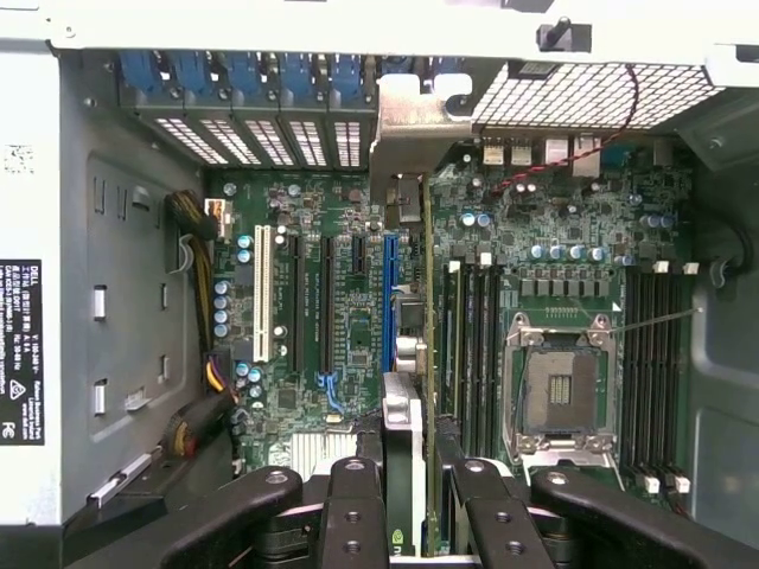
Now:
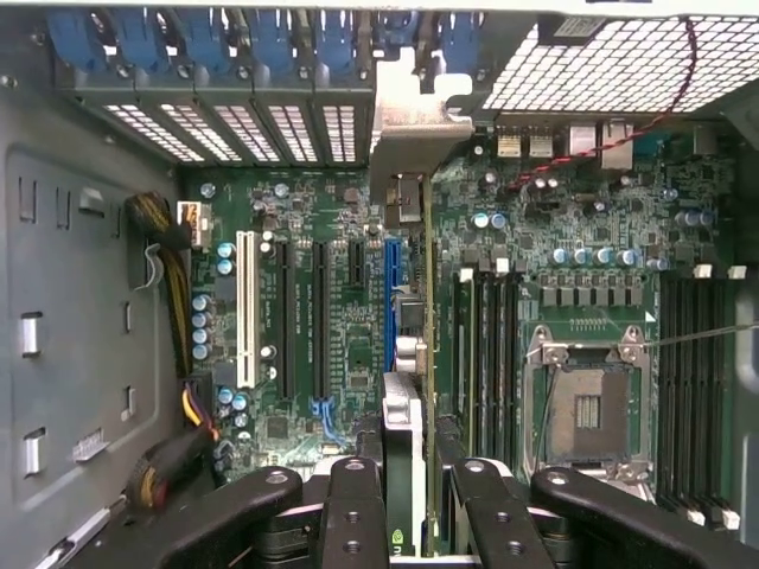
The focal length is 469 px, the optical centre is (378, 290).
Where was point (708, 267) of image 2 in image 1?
[666, 263]
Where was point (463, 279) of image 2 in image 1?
[451, 270]
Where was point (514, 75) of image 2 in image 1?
[494, 97]
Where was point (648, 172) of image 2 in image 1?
[616, 179]
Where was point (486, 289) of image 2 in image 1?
[472, 280]
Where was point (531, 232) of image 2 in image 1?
[513, 231]
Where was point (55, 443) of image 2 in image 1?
[114, 393]
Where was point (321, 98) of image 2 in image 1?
[334, 117]
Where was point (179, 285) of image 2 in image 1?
[204, 271]
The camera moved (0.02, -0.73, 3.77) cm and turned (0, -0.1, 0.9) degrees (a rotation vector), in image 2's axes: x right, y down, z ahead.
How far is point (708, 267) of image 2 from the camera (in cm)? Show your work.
Match in image 1: (666, 263)
Lens distortion: small
Corrected for the turn = (666, 263) rotated by (0, 0.1, -0.9) degrees = (667, 258)
Parallax in x = 667 − 708 = -41 px
Pixels from centre = 667 − 378 = 289 px
Depth = (focal length × move right − pixels from centre × move ahead) ÷ parallax = (469 × 0.02 − 289 × 3.77) ÷ (-41) = (9.38 − 1089.53) ÷ (-41) = -1080.15 ÷ (-41) = 26.3 cm
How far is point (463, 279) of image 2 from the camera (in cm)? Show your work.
Match in image 1: (451, 270)
Lens distortion: small
Corrected for the turn = (451, 270) rotated by (0, 0.1, -0.9) degrees = (452, 269)
Parallax in x = 452 − 463 = -11 px
Pixels from centre = 452 − 378 = 74 px
Depth = (focal length × move right − pixels from centre × move ahead) ÷ parallax = (469 × 0.02 − 74 × 3.77) ÷ (-11) = (9.38 − 278.98) ÷ (-11) = -269.6 ÷ (-11) = 24.5 cm
